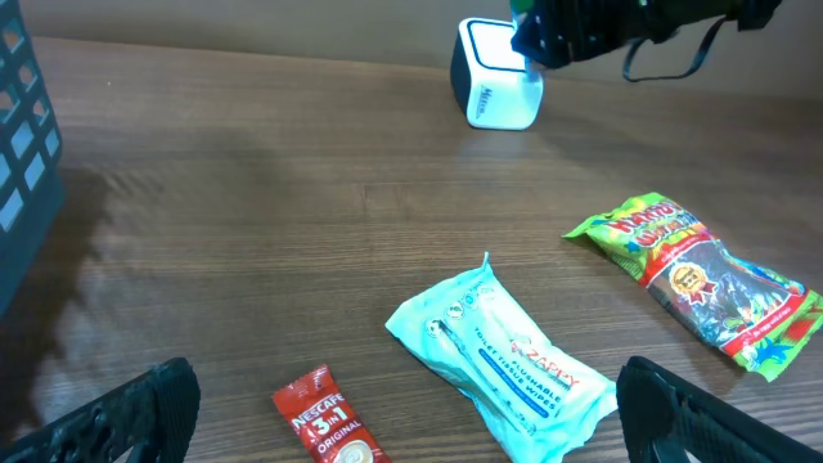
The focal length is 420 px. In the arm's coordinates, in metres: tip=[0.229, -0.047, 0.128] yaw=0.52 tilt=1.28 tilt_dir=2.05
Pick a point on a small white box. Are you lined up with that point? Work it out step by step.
Small white box: at (495, 90)
Where the gripper would land, going straight down: below the picture
Gap right in the picture ≈ 0.108 m
Gap up in the picture ≈ 0.402 m
Picture right, in the arm's axes = (cos(yaw), sin(yaw)) = (cos(0.52), sin(0.52)) = (0.868, 0.497)
Picture up, in the arm's axes = (-sin(yaw), cos(yaw)) = (-0.497, 0.868)
Move = gap right · picture right + gap up · picture up = 0.108 · (0.868, 0.497) + 0.402 · (-0.497, 0.868) = (-0.106, 0.403) m
New position = tip + move = (0.229, -0.047) + (-0.106, 0.403) = (0.123, 0.356) m
Length of the move = √((-0.106)² + 0.403²) = 0.417 m
Lined up (within 0.02 m)? 0.417 ≥ 0.02, so no
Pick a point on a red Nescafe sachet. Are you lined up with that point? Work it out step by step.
Red Nescafe sachet: at (323, 422)
Where the gripper would land, going straight down: below the picture
Gap right in the picture ≈ -0.024 m
Gap up in the picture ≈ 0.043 m
Picture right, in the arm's axes = (cos(yaw), sin(yaw)) = (cos(0.52), sin(0.52)) = (0.868, 0.497)
Picture up, in the arm's axes = (-sin(yaw), cos(yaw)) = (-0.497, 0.868)
Move = gap right · picture right + gap up · picture up = -0.024 · (0.868, 0.497) + 0.043 · (-0.497, 0.868) = (-0.042, 0.025) m
New position = tip + move = (0.229, -0.047) + (-0.042, 0.025) = (0.187, -0.022) m
Length of the move = √((-0.042)² + 0.025²) = 0.049 m
Lined up (within 0.02 m)? 0.049 ≥ 0.02, so no
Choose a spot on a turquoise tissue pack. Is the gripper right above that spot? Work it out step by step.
Turquoise tissue pack: at (508, 360)
Where the gripper would land, going straight down: below the picture
Gap right in the picture ≈ 0.076 m
Gap up in the picture ≈ 0.081 m
Picture right, in the arm's axes = (cos(yaw), sin(yaw)) = (cos(0.52), sin(0.52)) = (0.868, 0.497)
Picture up, in the arm's axes = (-sin(yaw), cos(yaw)) = (-0.497, 0.868)
Move = gap right · picture right + gap up · picture up = 0.076 · (0.868, 0.497) + 0.081 · (-0.497, 0.868) = (0.026, 0.108) m
New position = tip + move = (0.229, -0.047) + (0.026, 0.108) = (0.255, 0.061) m
Length of the move = √(0.026² + 0.108²) = 0.111 m
Lined up (within 0.02 m)? 0.111 ≥ 0.02, so no
